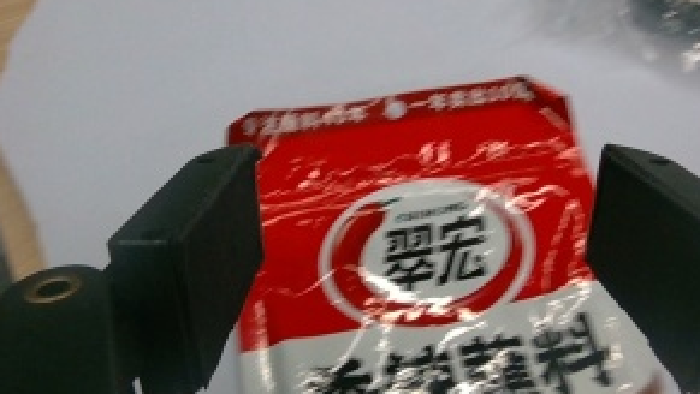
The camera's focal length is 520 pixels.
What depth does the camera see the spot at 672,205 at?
Maybe 80 mm.
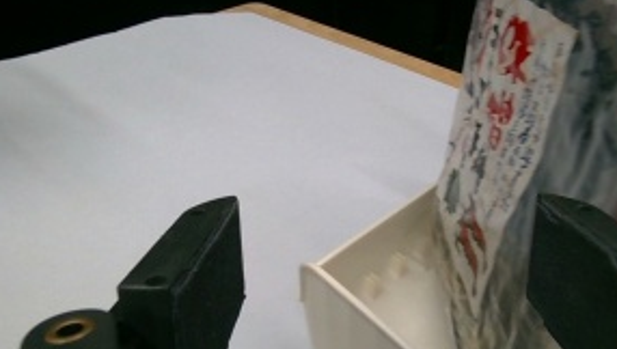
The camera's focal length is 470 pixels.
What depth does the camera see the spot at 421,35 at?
Maybe 1727 mm.
